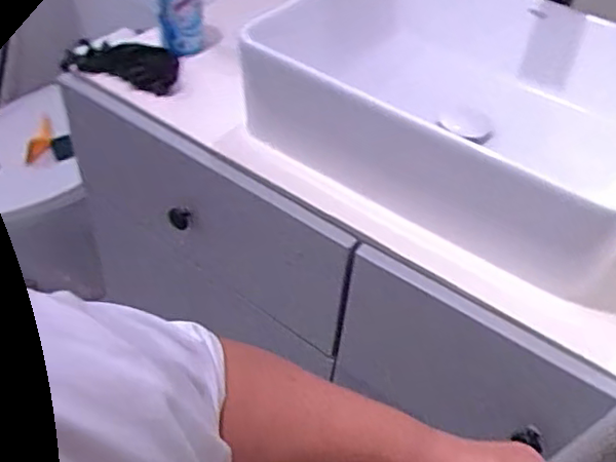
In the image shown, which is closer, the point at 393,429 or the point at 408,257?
the point at 393,429

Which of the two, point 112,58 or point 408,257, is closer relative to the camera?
point 408,257

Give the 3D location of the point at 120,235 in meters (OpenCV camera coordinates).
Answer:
(-0.285, 0.007, 1.001)

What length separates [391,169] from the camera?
79.2 centimetres

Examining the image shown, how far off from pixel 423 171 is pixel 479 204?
0.244 feet

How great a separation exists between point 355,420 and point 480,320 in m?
0.283

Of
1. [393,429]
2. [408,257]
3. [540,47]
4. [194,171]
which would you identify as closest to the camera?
[393,429]

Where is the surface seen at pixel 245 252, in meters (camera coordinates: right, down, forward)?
(-0.080, 0.027, 0.848)

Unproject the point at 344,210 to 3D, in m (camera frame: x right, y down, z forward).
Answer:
(0.041, -0.023, 0.747)

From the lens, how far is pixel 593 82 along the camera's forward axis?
873 mm

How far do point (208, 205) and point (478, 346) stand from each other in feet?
1.252

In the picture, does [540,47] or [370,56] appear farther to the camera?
[370,56]

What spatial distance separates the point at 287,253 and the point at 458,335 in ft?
0.733

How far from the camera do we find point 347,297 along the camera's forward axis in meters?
0.765

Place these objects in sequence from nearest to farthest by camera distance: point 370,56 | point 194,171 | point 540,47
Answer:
1. point 194,171
2. point 540,47
3. point 370,56

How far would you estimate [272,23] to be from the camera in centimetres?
113.3

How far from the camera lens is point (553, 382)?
25.84 inches

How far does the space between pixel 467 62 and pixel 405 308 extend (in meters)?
0.469

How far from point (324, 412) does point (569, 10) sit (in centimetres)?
70.7

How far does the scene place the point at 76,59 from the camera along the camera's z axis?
3.184ft

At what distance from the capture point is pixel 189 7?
0.998 m

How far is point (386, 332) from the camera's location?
75.1 cm

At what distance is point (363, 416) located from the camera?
0.433m
